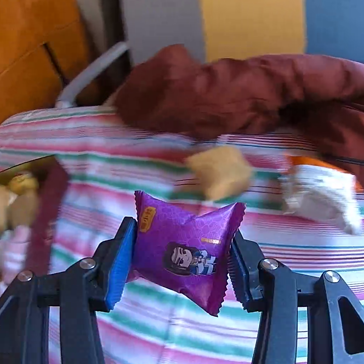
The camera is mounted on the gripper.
- From this vantage point, how far off is the purple snack packet at (x=184, y=249)?
(a) 0.09 m
(b) 0.02 m
(c) 0.03 m
(d) 0.05 m
- (a) 0.09 m
- How wide is the yellow sponge at (x=221, y=177), so I know how far to open the claw?
(a) 0.07 m
(b) 0.02 m
(c) 0.04 m
(d) 0.01 m
- (a) 0.07 m
